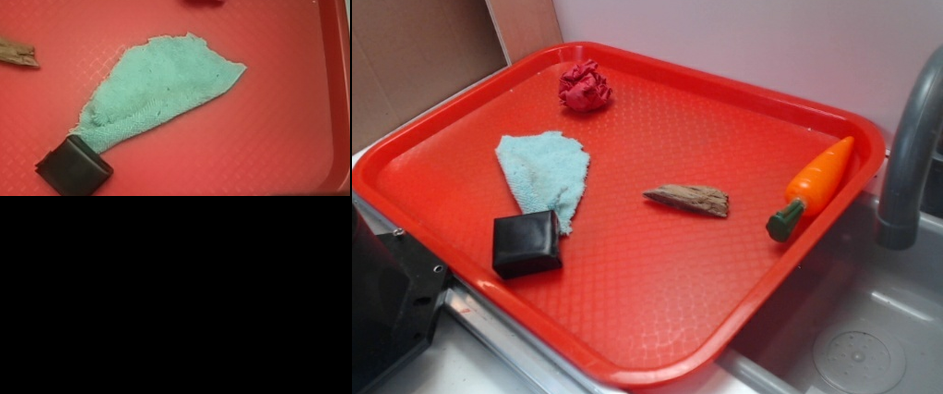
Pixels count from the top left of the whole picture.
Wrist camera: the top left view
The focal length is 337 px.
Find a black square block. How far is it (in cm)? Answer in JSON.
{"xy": [73, 170], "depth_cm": 27.0}
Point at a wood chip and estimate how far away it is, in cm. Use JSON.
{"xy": [5, 50], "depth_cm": 28.6}
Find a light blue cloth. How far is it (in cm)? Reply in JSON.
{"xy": [163, 88], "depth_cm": 29.1}
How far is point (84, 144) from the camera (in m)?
0.276
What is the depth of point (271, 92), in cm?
29.7
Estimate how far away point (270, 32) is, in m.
0.302
